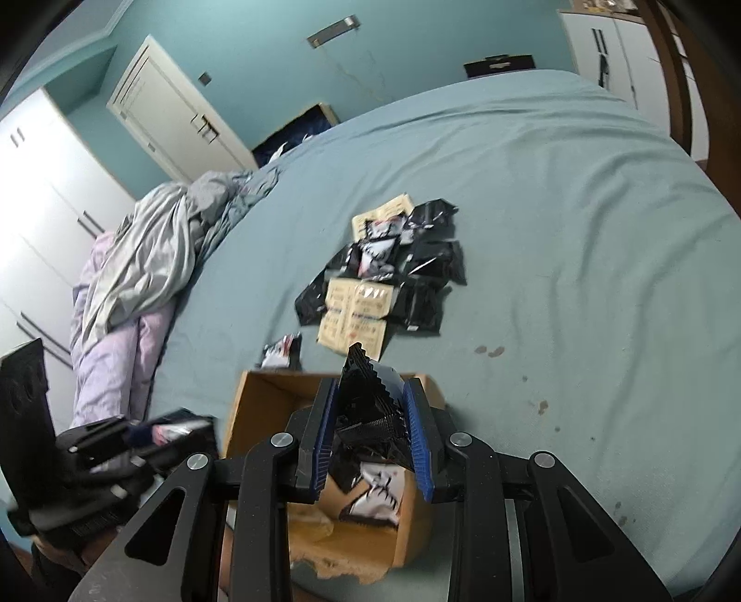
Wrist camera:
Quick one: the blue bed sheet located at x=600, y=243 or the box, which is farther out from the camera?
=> The blue bed sheet.
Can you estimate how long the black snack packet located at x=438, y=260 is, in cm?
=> 6.3 centimeters.
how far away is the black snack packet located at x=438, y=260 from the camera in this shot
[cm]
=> 28.9 centimeters.
